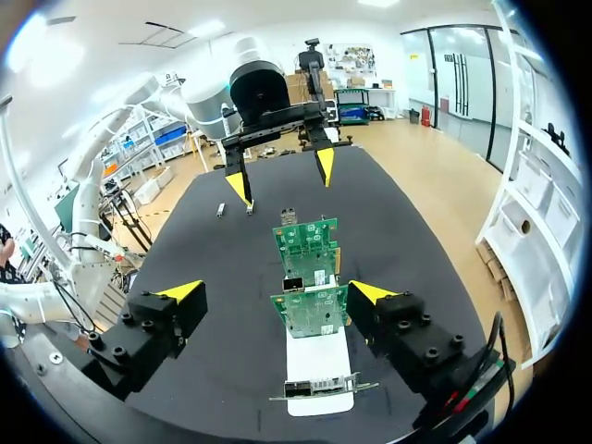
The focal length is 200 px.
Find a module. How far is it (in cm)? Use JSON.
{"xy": [311, 256], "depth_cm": 22.1}
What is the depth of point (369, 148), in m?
2.400
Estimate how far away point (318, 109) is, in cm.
21.9
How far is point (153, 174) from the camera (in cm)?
303.3
